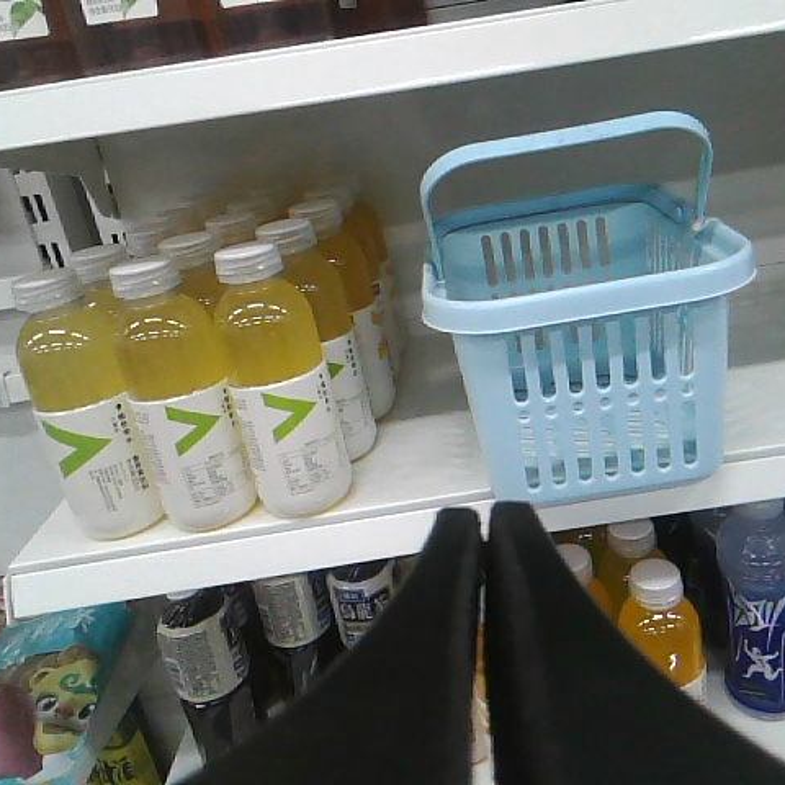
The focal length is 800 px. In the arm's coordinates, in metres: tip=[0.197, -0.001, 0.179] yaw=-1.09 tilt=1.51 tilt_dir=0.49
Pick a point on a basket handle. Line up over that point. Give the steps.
Basket handle: pixel (654, 121)
Spot straight below the gripper: below the picture
Offset right in the picture ≈ 0.102 m
Offset up in the picture ≈ 0.368 m
Picture right, in the arm's axes = (cos(yaw), sin(yaw)) = (cos(-1.09), sin(-1.09)) = (0.462, -0.887)
Picture up, in the arm's axes = (-sin(yaw), cos(yaw)) = (0.887, 0.462)
Move = offset right × picture right + offset up × picture up = 0.102 × (0.462, -0.887) + 0.368 × (0.887, 0.462) = (0.374, 0.080) m
Goal = tip + move = (0.197, -0.001) + (0.374, 0.080) = (0.571, 0.079) m
Distance to move = √(0.374² + 0.080²) = 0.382 m
Lined up already (within 0.02 m)? 0.382 ≥ 0.02, so no
